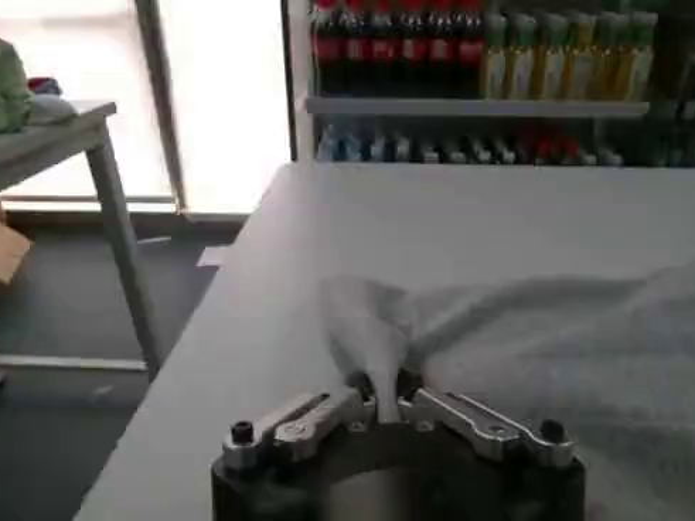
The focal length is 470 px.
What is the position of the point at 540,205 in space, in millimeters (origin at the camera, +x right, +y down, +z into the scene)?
(182, -51, 438)

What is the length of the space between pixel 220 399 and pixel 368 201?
0.265 metres

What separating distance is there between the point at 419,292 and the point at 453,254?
0.062 meters

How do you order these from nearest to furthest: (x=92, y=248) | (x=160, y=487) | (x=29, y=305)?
(x=160, y=487), (x=29, y=305), (x=92, y=248)

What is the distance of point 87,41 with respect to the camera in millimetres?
1858

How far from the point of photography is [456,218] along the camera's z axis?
1.358 feet

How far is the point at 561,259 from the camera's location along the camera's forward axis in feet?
1.147

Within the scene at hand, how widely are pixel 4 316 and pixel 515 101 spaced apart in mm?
1837

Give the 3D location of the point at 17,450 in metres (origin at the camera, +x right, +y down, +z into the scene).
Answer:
(-0.832, 0.481, 1.175)

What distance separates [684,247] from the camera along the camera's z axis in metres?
0.366

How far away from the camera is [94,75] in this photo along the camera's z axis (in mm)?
1919

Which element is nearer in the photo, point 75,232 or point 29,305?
point 29,305

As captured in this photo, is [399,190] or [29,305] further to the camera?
[29,305]

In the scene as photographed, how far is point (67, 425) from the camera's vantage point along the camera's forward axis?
1.244 metres

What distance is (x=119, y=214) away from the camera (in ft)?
3.272

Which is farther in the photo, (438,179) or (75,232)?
(75,232)

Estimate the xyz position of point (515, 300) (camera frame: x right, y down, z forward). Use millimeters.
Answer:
(97, 23, 266)

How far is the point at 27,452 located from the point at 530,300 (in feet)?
4.466

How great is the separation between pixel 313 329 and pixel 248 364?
0.045 m

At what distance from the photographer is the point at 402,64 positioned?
119.2cm

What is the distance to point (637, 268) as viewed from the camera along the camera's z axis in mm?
336

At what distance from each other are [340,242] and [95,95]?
201.5cm

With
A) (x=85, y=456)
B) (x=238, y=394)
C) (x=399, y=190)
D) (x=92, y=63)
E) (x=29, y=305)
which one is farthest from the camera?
(x=92, y=63)
